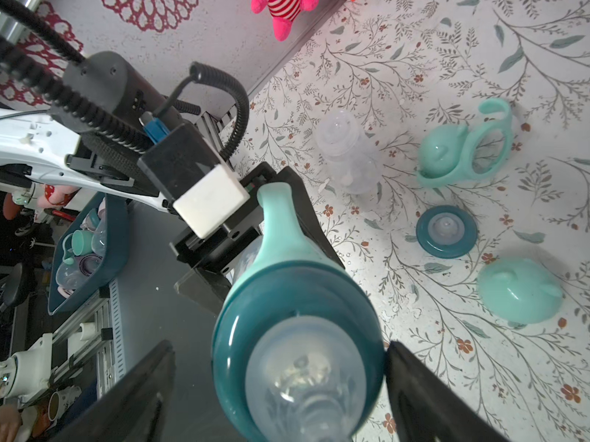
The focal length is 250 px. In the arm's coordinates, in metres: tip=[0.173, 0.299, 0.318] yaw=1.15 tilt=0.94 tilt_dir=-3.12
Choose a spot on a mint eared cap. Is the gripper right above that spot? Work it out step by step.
Mint eared cap: pixel (519, 291)
Spot straight below the gripper: (281, 357)
Offset right in the picture: about 0.132 m
Offset up in the picture: about 0.037 m
Picture right, in the arm's axes = (cos(yaw), sin(yaw)) = (cos(1.15), sin(1.15)) = (0.408, 0.913)
Picture up, in the arm's axes = (-sin(yaw), cos(yaw)) = (-0.913, 0.408)
Move = offset right * picture right + offset up * picture up = 0.132 * (0.408, 0.913) + 0.037 * (-0.913, 0.408) = (0.020, 0.136) m
New position = tip + move = (0.173, 0.299) + (0.020, 0.136) = (0.193, 0.435) m
Length of the move = sqrt(0.020^2 + 0.136^2) = 0.137 m
Lined up (within 0.02 m)? 0.137 >= 0.02, so no
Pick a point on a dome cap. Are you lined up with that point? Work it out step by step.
Dome cap: pixel (441, 153)
Spot straight below the gripper: (281, 357)
Offset right in the picture: about 0.094 m
Offset up in the picture: about 0.200 m
Picture right, in the arm's axes = (cos(yaw), sin(yaw)) = (cos(1.15), sin(1.15)) = (0.408, 0.913)
Picture up, in the arm's axes = (-sin(yaw), cos(yaw)) = (-0.913, 0.408)
Move = offset right * picture right + offset up * picture up = 0.094 * (0.408, 0.913) + 0.200 * (-0.913, 0.408) = (-0.144, 0.167) m
New position = tip + move = (0.173, 0.299) + (-0.144, 0.167) = (0.029, 0.466) m
Length of the move = sqrt((-0.144)^2 + 0.167^2) = 0.221 m
Lined up (within 0.02 m)? 0.221 >= 0.02, so no
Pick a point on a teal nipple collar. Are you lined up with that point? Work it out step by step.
Teal nipple collar: pixel (297, 306)
Spot straight below the gripper: (281, 357)
Offset right in the picture: about 0.015 m
Offset up in the picture: about 0.017 m
Picture right, in the arm's axes = (cos(yaw), sin(yaw)) = (cos(1.15), sin(1.15)) = (0.408, 0.913)
Picture up, in the arm's axes = (-sin(yaw), cos(yaw)) = (-0.913, 0.408)
Move = offset right * picture right + offset up * picture up = 0.015 * (0.408, 0.913) + 0.017 * (-0.913, 0.408) = (-0.009, 0.021) m
New position = tip + move = (0.173, 0.299) + (-0.009, 0.021) = (0.164, 0.320) m
Length of the move = sqrt((-0.009)^2 + 0.021^2) = 0.023 m
Lined up (within 0.02 m)? 0.023 >= 0.02, so no
